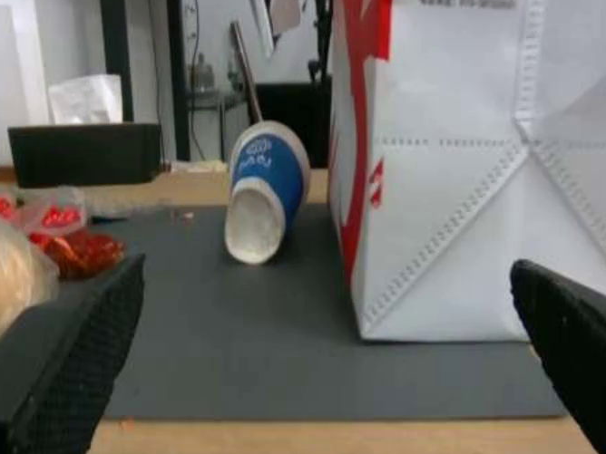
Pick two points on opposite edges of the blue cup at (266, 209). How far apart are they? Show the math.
Real size ≈ 13.4 cm
Edge pixels: (262, 263), (273, 122)
Size in pixels = sqrt((273 - 262)^2 + (263 - 122)^2) = 141 px
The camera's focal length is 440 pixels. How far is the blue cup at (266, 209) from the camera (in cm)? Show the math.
Distance = focal length * real size / size in pixels = 440 * 13.4 / 141 = 41.8 cm
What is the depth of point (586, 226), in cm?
25.3
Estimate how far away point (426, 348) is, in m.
0.267
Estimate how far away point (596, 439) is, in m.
0.091
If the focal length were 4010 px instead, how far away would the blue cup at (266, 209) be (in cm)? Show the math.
Distance = focal length * real size / size in pixels = 4010 * 13.4 / 141 = 381.1 cm
